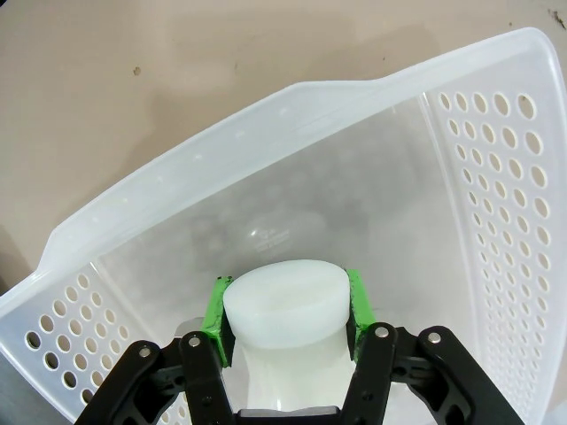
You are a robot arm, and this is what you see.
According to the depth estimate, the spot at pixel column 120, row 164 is 5.3 inches from the camera.
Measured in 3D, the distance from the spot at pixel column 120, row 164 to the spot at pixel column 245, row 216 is 2.5 inches.
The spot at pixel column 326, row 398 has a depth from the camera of 4.9 inches.
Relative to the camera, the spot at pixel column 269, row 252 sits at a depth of 6.1 inches.
